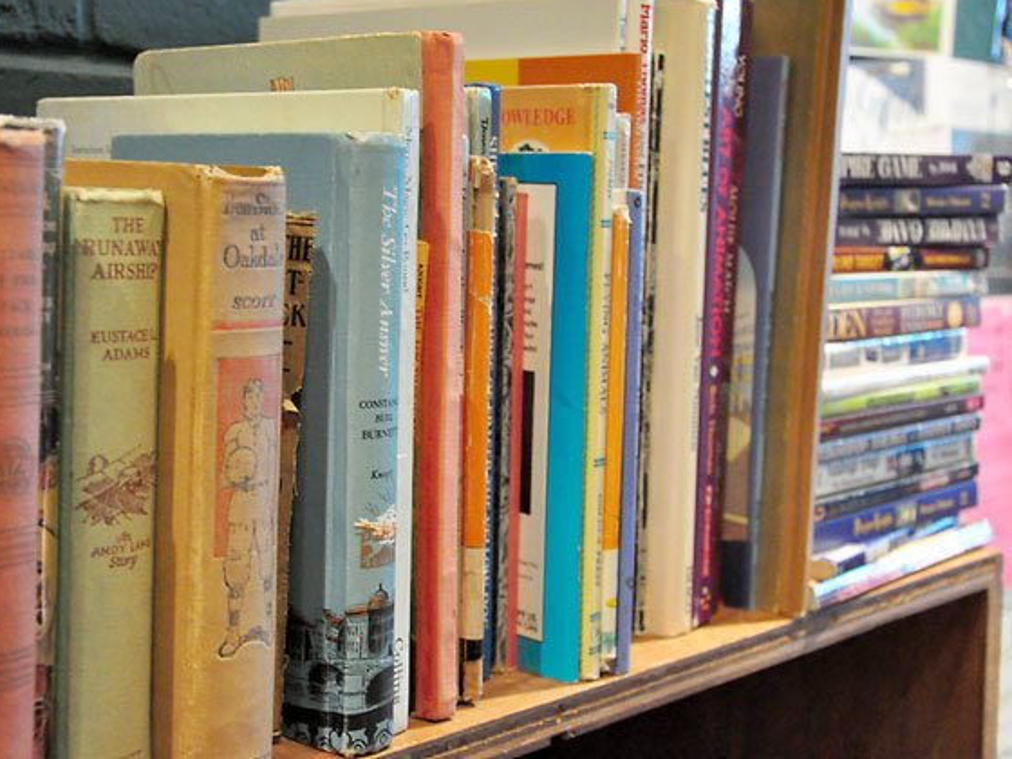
Taking depth into account, the faded book spine seen at 291,418 and the teal book spine seen at 553,407 are 5.4 in apart.
Along its longest axis, the faded book spine seen at 291,418 measures 7.1 in.
End to end, the teal book spine seen at 553,407 spans about 8.2 in.
